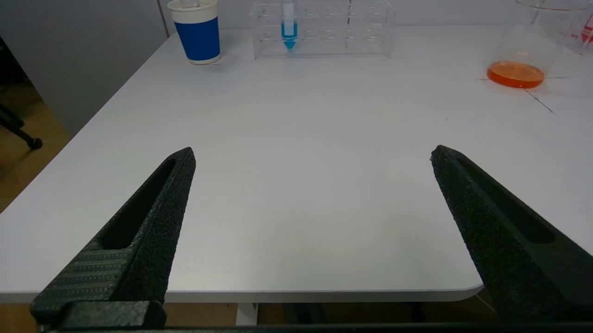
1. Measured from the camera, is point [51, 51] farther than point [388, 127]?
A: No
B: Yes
B
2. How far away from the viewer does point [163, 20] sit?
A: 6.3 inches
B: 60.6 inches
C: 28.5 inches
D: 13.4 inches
C
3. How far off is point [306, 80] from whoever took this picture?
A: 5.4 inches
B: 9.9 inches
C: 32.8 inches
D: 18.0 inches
D
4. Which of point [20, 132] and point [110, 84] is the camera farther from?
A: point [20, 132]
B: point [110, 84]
A
